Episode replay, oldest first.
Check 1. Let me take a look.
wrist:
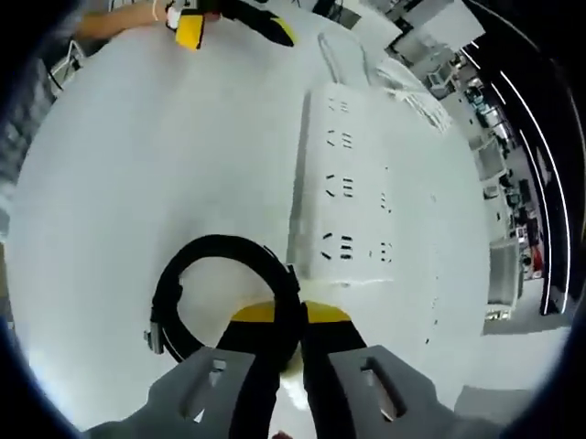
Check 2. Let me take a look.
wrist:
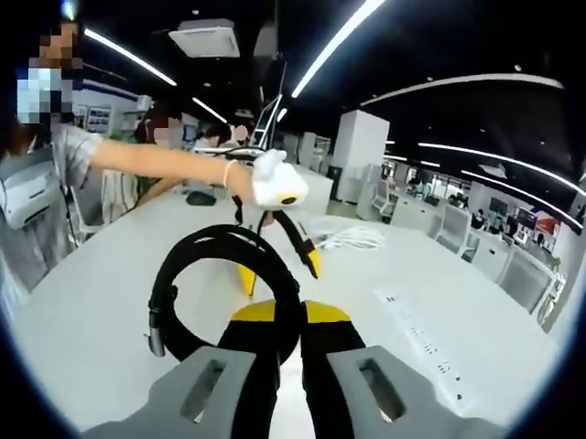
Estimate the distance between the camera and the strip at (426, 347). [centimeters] Approx. 18.4cm
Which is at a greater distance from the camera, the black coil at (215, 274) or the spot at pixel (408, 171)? The spot at pixel (408, 171)
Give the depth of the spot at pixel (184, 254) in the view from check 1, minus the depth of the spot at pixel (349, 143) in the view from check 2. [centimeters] -417.7cm
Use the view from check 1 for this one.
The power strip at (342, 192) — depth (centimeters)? Approx. 15.0cm
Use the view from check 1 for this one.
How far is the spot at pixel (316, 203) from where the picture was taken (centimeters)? Approx. 14.7cm
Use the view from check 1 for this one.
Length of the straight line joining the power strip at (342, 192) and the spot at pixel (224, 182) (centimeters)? Approx. 9.4cm
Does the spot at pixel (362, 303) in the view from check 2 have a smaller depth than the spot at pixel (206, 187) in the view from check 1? Nope
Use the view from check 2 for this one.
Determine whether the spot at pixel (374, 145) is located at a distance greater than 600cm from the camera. Nope
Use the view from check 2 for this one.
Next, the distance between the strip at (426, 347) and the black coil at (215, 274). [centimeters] Approx. 35.1cm
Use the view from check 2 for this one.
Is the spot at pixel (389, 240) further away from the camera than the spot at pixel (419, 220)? Nope
